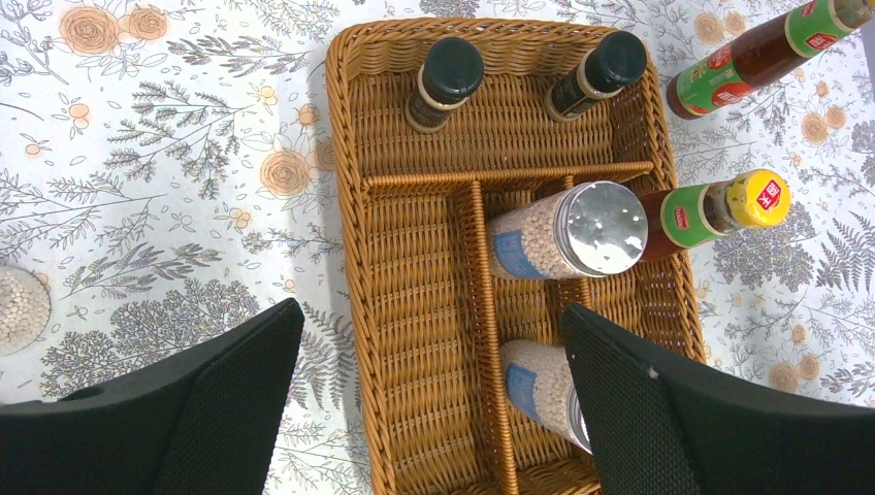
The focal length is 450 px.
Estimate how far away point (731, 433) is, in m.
0.066
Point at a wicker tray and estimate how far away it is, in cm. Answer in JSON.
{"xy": [426, 183], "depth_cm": 34.3}
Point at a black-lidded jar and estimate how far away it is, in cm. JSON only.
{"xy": [451, 71], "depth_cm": 29.5}
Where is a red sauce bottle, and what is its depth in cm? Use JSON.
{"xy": [773, 48], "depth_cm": 36.9}
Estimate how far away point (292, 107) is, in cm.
37.9
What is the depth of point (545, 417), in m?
0.295
